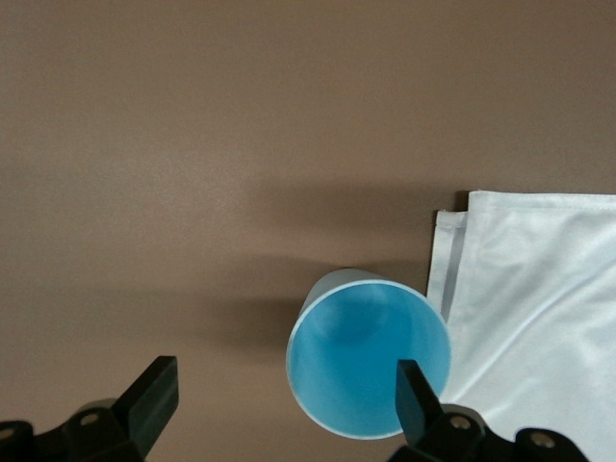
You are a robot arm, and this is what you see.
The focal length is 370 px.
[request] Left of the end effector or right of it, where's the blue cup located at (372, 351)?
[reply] right
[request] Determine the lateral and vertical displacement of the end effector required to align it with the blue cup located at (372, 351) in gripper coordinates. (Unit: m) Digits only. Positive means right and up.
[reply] 0.050, -0.020
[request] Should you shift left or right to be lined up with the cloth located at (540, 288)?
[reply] right
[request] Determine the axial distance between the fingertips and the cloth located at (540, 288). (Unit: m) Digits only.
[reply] 0.089
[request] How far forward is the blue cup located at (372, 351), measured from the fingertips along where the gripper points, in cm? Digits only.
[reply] 7.6
